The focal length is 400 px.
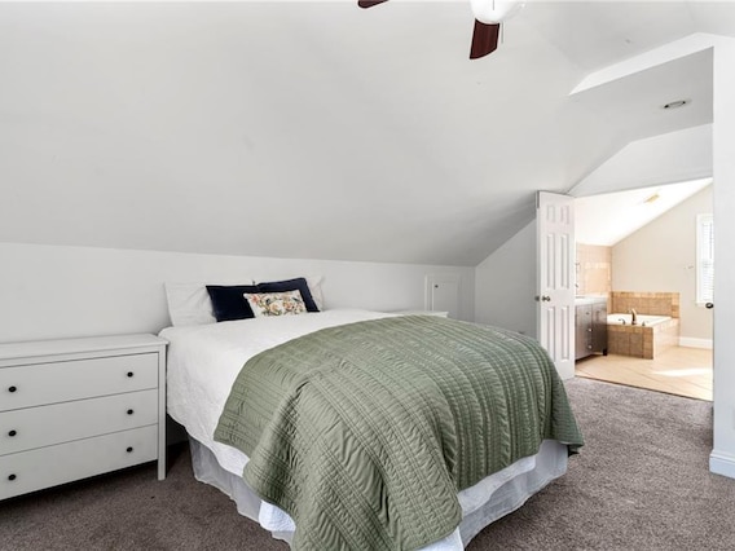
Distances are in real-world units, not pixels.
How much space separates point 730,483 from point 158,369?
3044 millimetres

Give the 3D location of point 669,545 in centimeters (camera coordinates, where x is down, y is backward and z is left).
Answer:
(106, -163, -119)

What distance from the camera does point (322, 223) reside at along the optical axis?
10.1 feet

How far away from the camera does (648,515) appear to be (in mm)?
1831

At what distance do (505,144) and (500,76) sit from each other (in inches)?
28.7

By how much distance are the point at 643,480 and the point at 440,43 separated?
98.1 inches

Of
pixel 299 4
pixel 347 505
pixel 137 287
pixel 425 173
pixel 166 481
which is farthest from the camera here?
pixel 425 173

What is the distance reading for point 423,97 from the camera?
2.37 m

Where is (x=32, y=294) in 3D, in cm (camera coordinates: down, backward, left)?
(10, -209, 182)

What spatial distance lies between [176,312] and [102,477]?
0.97 meters

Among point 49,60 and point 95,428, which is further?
point 95,428

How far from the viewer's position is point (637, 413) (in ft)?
10.3

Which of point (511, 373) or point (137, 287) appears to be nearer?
point (511, 373)

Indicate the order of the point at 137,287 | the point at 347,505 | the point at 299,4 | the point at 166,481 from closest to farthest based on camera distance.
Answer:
the point at 347,505 < the point at 299,4 < the point at 166,481 < the point at 137,287

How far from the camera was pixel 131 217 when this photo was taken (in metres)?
2.27

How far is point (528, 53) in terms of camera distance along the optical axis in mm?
2300

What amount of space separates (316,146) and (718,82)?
2309mm

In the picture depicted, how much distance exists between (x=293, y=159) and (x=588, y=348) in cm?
435

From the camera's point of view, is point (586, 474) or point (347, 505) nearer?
point (347, 505)

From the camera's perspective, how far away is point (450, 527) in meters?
1.12

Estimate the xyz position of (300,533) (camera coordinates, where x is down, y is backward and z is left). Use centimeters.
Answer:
(72, -110, 19)

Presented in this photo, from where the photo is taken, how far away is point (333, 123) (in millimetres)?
2320

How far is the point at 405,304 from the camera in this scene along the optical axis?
4317mm
